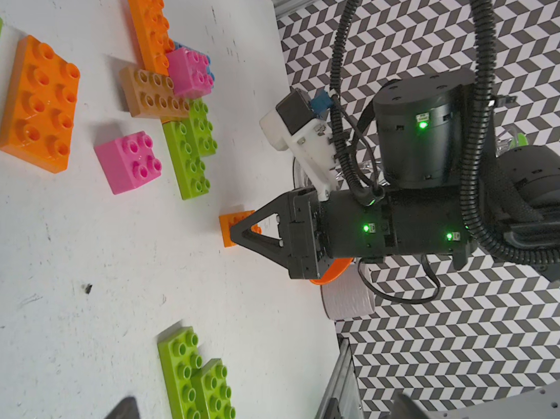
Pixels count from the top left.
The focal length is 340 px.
<question>Is the width of the pink square at x=128, y=161 too great for fingers that open to 3 inches? Return JSON.</question>
<answer>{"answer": false}</answer>
<question>Which side of the image should the pink square at x=128, y=161 move toward to become horizontally centred? Return JSON.</question>
<answer>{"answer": "right"}</answer>
